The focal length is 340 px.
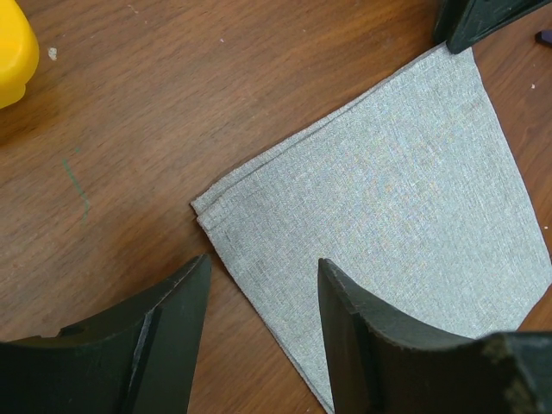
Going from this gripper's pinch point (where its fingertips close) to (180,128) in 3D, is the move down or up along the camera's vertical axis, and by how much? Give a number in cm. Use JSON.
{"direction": "up", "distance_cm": 7.1}

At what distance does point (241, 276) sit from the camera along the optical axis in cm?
20.2

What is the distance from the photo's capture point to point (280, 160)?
0.700 ft

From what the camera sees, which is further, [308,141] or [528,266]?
[528,266]

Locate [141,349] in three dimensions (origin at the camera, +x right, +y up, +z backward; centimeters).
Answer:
(-3.1, -3.1, -7.4)

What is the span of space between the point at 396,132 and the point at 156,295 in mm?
215

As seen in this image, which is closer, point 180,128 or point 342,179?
point 180,128

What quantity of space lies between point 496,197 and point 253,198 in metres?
0.228

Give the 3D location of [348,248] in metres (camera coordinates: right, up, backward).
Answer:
(0.046, -0.027, -0.233)

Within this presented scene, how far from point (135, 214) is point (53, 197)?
39mm

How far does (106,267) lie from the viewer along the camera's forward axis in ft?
0.573

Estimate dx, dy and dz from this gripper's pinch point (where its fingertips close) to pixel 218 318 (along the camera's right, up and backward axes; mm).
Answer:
(-29, -40, -51)

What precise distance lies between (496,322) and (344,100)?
0.233m

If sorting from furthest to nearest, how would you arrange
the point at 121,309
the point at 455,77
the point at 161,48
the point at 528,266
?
the point at 528,266 → the point at 455,77 → the point at 161,48 → the point at 121,309

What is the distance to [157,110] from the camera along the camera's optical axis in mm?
185

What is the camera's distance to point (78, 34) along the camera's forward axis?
169mm

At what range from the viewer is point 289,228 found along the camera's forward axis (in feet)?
0.711

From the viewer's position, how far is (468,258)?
0.921 feet

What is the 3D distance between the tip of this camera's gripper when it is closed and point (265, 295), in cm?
6.8

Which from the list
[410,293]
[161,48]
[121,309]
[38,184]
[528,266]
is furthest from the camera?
[528,266]

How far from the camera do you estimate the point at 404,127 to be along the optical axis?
0.841 feet

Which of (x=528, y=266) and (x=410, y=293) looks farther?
(x=528, y=266)

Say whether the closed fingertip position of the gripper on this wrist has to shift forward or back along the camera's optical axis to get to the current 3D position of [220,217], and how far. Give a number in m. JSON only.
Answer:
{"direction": "forward", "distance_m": 0.046}

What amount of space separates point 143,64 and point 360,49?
0.148 m

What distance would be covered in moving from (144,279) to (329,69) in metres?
0.178

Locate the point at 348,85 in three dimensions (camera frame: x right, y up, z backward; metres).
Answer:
(0.047, 0.087, -0.236)

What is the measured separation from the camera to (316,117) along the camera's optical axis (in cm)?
22.5
